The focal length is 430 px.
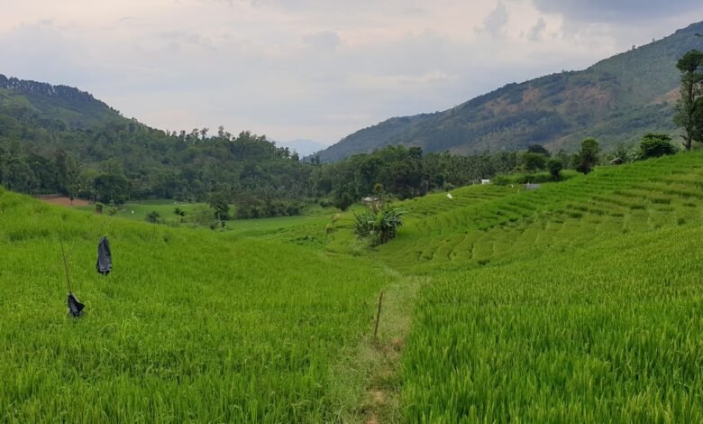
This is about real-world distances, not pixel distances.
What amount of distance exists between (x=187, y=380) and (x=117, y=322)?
7.20 feet

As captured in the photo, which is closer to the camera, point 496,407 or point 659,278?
point 496,407

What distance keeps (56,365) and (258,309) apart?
3058 millimetres

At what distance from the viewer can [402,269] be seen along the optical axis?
19.7 m

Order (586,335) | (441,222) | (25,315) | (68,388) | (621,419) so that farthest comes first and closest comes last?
(441,222)
(25,315)
(586,335)
(68,388)
(621,419)

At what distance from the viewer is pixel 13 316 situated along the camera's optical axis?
515cm

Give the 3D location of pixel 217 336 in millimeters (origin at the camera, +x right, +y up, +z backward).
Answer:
(-1530, -1427, -4871)

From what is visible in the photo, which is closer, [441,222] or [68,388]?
[68,388]

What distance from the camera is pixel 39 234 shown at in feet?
36.8

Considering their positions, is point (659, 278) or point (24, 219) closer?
point (659, 278)

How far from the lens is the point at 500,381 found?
126 inches

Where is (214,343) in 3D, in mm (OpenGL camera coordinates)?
(-1504, -1435, -4664)

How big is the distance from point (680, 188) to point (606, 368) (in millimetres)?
22668

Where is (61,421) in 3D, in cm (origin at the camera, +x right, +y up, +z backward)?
(-200, -144, -294)

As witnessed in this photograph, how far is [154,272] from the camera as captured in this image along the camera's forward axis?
30.7 feet

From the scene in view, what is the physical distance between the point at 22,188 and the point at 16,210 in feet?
258

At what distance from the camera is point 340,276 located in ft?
42.0

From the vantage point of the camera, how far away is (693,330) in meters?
3.82

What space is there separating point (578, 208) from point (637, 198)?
112 inches

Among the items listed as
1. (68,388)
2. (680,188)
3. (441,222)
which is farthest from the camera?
(441,222)

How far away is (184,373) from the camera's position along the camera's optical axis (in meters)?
3.94

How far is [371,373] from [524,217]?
24.4 metres

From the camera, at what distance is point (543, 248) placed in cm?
1650
